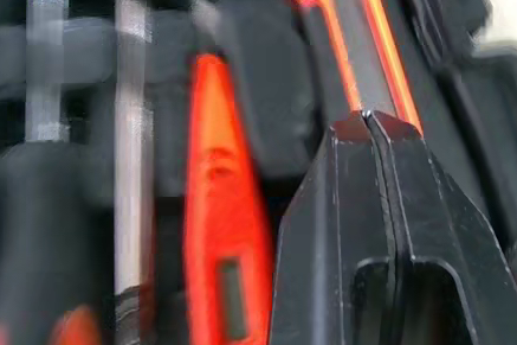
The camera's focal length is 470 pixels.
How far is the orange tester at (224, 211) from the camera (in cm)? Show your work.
True size ≈ 1.8 cm
Edges: (183, 211), (265, 211)
Apparent size = 265 - 183 = 82 px
Distance from the camera = focal length · true size / apparent size = 470 · 1.8 / 82 = 10.3 cm
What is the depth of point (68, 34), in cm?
12.2
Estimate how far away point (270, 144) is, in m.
0.112
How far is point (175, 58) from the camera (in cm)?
12.0
